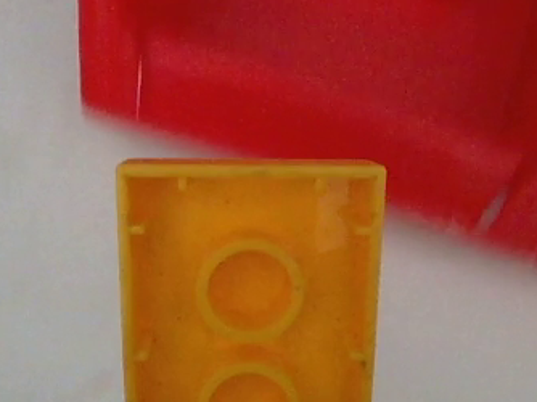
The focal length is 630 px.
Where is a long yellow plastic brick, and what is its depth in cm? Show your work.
Location: (251, 258)
Edges: (127, 389), (370, 389)
Apparent size = 370 - 127 = 243 px
Real size ≈ 3.1 cm
Depth = focal length × real size / apparent size = 630 × 3.1 / 243 = 8.0 cm
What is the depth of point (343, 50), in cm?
18.5
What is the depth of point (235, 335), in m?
0.079
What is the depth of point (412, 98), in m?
0.183
